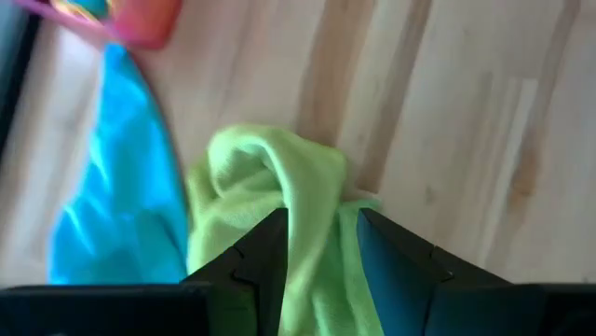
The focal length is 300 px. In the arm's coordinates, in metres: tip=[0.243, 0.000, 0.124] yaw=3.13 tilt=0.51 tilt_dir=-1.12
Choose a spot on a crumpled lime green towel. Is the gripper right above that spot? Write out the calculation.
Crumpled lime green towel: at (271, 187)
Going straight down, the gripper lands at: (355, 210)
Gap right in the image: about -0.062 m
Gap up in the image: about 0.018 m
Image right, in the arm's axes = (cos(yaw), sin(yaw)) = (cos(3.13), sin(3.13)) = (-1.000, 0.012)
Image up, in the arm's axes = (-sin(yaw), cos(yaw)) = (-0.012, -1.000)
Move = gap right * image right + gap up * image up = -0.062 * (-1.000, 0.012) + 0.018 * (-0.012, -1.000) = (0.062, -0.019) m
Target = tip + move = (0.243, 0.000) + (0.062, -0.019) = (0.305, -0.019) m
Length of the move = sqrt(0.062^2 + (-0.019)^2) = 0.065 m
Lined up (within 0.02 m)? 0.065 >= 0.02, so no
